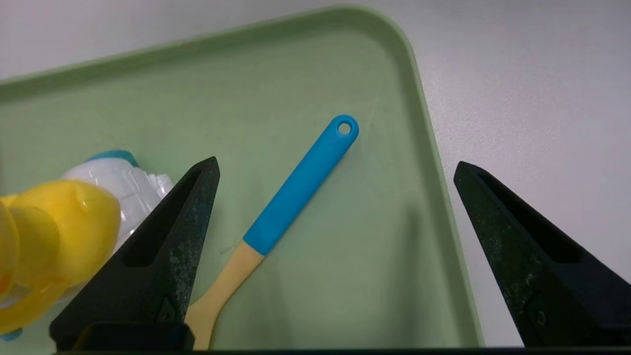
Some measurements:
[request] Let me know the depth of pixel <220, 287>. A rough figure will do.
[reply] 0.16m.
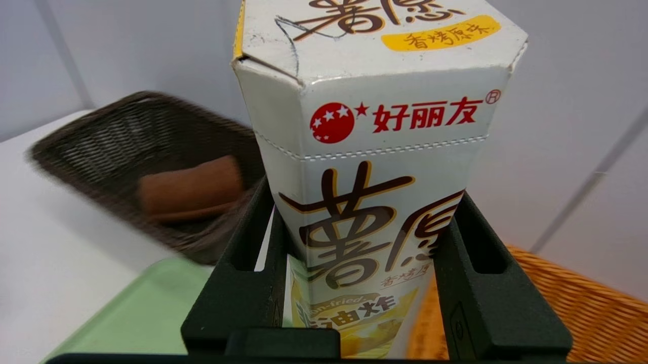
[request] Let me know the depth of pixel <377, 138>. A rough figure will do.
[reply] 0.07m.
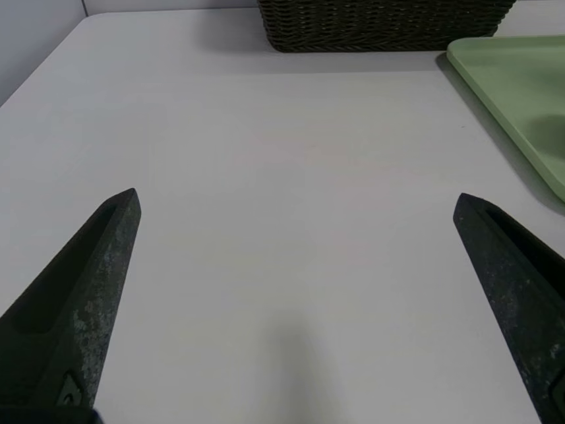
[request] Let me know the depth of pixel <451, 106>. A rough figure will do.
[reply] 0.37m.
